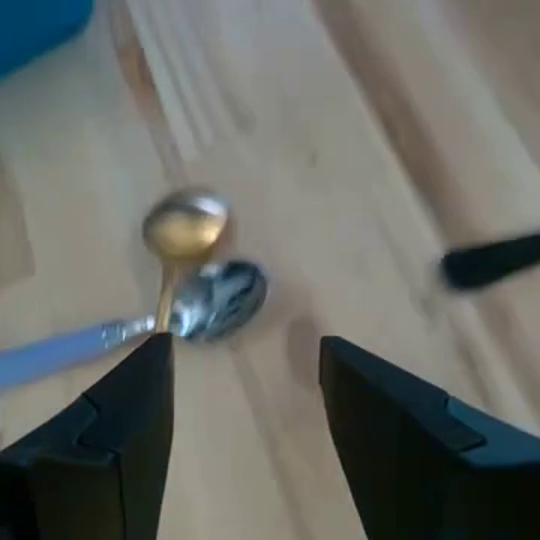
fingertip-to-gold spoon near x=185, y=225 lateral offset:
Left by 2.4 centimetres.
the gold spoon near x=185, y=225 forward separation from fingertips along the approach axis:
12.5 centimetres.
